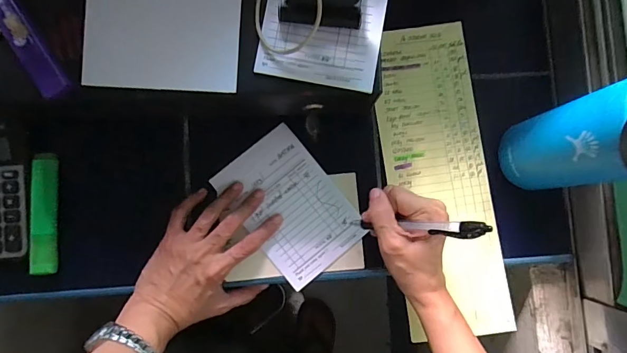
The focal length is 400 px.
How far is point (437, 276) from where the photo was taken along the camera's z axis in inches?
13.98

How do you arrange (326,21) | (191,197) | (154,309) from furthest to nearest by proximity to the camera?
(191,197)
(154,309)
(326,21)

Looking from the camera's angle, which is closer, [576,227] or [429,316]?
[429,316]

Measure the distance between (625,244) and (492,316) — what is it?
140 millimetres

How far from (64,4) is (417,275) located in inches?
14.81

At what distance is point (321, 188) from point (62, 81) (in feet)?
0.82

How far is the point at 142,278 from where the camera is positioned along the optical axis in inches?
15.64

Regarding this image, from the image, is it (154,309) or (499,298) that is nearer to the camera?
(154,309)

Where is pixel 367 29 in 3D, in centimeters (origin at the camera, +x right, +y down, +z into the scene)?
(4.6, -12.4, 34.0)

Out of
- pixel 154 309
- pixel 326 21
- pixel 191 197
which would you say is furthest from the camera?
pixel 191 197

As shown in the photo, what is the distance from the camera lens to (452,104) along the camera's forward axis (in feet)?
1.43

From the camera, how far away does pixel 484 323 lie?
41.7 cm

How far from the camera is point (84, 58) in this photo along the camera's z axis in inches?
13.01

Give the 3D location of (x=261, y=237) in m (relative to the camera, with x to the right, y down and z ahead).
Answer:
(-0.052, 0.060, 0.402)

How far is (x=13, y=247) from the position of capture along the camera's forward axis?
1.324 feet

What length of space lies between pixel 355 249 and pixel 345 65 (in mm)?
190

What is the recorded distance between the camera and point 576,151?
0.31 meters

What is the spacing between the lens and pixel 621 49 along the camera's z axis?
404 millimetres

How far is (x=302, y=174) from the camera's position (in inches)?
16.72

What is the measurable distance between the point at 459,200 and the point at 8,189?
46.1 centimetres

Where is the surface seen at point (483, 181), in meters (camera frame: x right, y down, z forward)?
(0.182, 0.005, 0.430)

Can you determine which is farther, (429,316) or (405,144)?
(405,144)

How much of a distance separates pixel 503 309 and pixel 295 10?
0.36m
